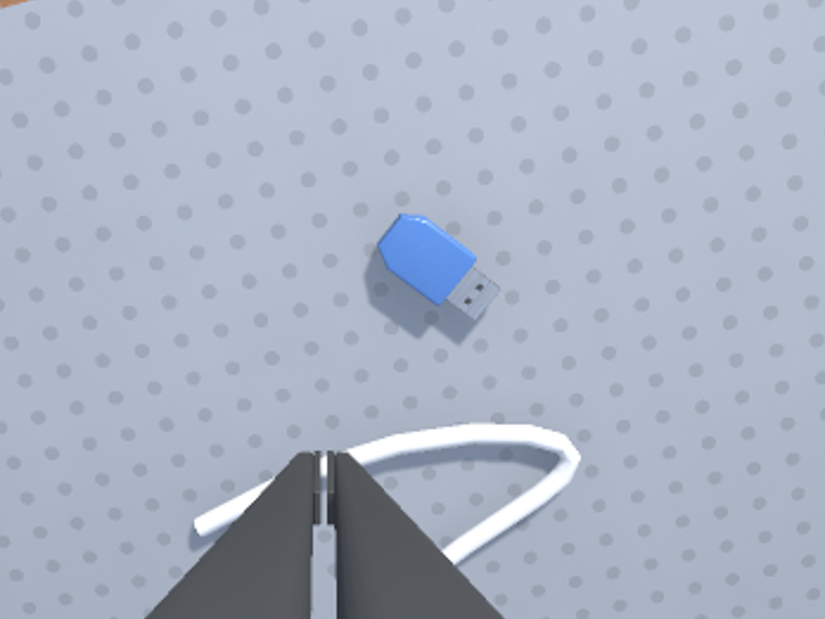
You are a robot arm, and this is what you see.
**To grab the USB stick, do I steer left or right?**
That's right.

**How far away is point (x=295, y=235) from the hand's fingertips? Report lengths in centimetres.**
About 9.8 cm.

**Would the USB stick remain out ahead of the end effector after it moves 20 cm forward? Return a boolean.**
False

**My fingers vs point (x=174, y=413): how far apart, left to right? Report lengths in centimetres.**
Something like 4.7 cm to the left.

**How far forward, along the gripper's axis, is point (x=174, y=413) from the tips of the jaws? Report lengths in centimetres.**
Approx. 9.5 cm.

